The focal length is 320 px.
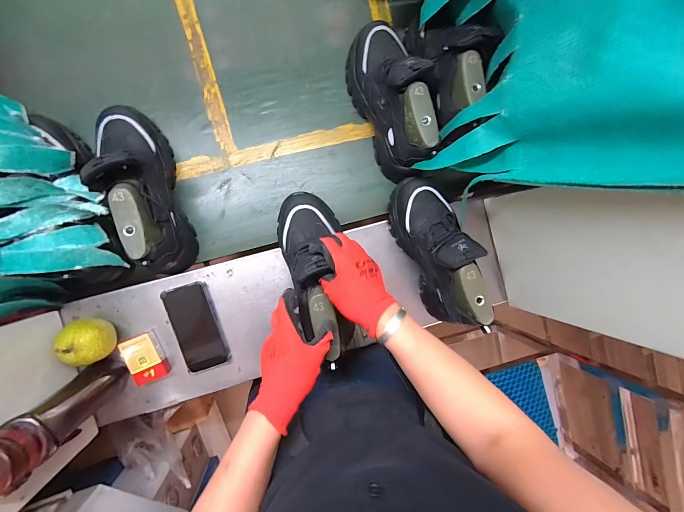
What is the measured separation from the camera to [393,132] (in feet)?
1.993

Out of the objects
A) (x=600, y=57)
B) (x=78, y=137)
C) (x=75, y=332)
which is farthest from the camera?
(x=78, y=137)

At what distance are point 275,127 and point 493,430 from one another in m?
0.620

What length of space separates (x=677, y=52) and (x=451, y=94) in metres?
0.335

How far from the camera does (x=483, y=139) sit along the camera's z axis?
49.8 centimetres

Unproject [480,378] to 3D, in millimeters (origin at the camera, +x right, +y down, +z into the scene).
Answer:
(162, 143, 373)

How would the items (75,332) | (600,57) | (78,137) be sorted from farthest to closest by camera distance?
(78,137) > (75,332) > (600,57)

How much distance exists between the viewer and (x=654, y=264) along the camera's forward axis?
0.420 m

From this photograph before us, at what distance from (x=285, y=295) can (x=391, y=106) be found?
39.2cm

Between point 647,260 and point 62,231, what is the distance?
83.1 cm

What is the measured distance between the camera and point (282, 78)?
649mm

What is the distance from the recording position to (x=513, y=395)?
0.972m

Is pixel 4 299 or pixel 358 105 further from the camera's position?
pixel 358 105

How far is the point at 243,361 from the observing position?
626 millimetres

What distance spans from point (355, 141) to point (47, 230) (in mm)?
550

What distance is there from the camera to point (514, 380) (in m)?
0.972

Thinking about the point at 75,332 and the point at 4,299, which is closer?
the point at 4,299

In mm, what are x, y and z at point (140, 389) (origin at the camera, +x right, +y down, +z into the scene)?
(-381, 251, 602)

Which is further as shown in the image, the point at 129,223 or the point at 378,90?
the point at 378,90

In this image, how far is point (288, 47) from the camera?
2.149 ft

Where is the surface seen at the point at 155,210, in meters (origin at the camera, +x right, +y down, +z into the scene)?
(-0.302, -0.074, 0.516)

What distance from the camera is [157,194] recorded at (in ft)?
1.758

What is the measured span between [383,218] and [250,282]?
11.73 inches
